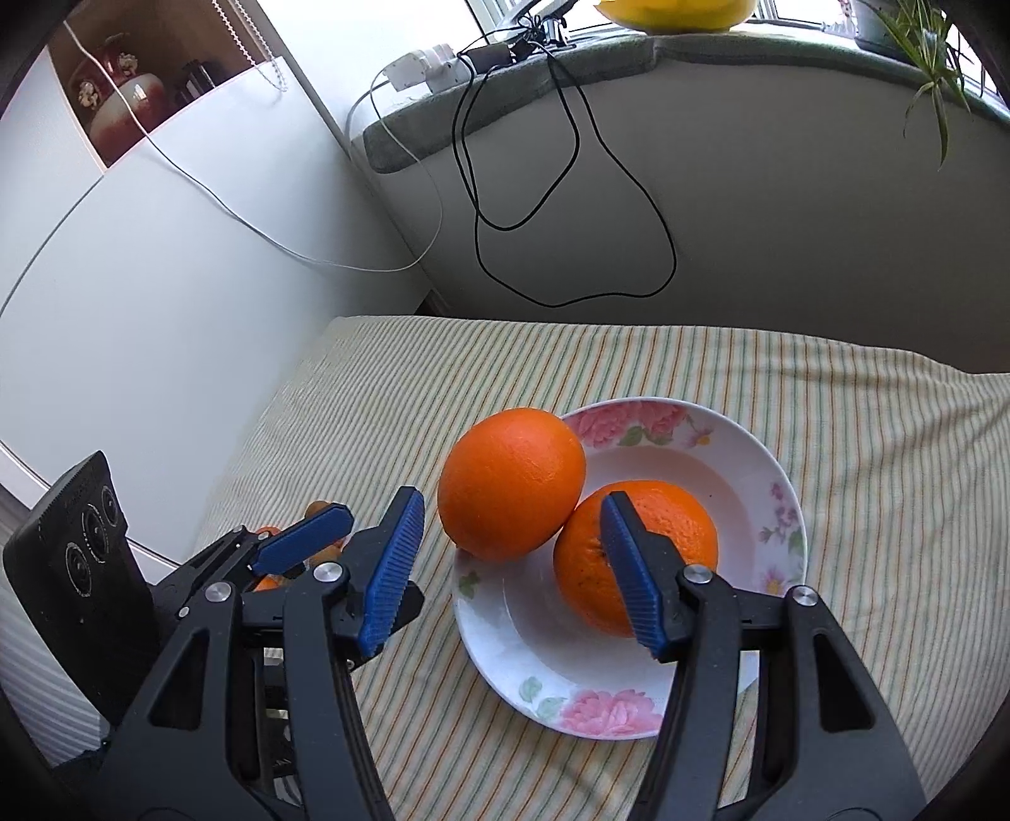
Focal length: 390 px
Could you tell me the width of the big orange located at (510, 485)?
7.2cm
